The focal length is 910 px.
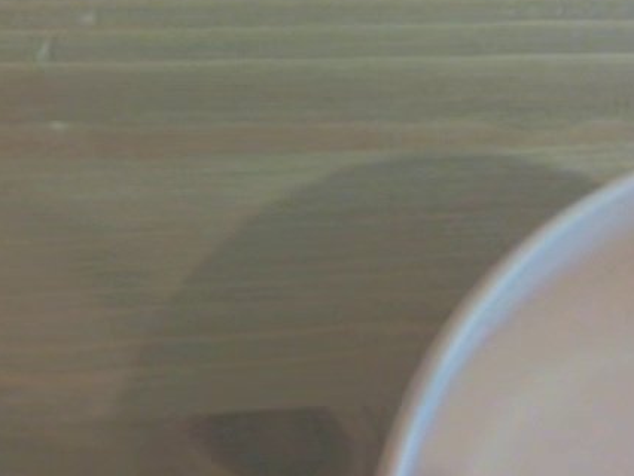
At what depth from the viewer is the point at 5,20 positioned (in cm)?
18.5

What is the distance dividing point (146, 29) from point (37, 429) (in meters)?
0.084

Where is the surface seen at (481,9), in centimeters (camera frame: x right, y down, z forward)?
(3.6, -5.0, 20.2)

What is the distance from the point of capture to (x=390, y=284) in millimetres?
186

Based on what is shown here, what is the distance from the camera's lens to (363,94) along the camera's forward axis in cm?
19.4

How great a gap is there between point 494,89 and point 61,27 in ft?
0.304

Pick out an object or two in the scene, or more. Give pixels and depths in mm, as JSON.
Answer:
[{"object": "dark knot", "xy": [274, 445], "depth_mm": 177}]

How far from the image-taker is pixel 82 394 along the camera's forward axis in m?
0.173

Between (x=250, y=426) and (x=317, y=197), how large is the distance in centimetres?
4.8

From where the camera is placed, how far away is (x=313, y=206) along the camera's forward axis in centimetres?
18.7

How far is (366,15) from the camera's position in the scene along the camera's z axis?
198 millimetres

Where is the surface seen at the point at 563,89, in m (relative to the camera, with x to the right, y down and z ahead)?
(0.053, -0.032, 0.201)

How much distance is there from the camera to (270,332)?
0.593 feet

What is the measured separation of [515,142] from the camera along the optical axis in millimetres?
197

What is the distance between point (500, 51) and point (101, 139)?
0.088m
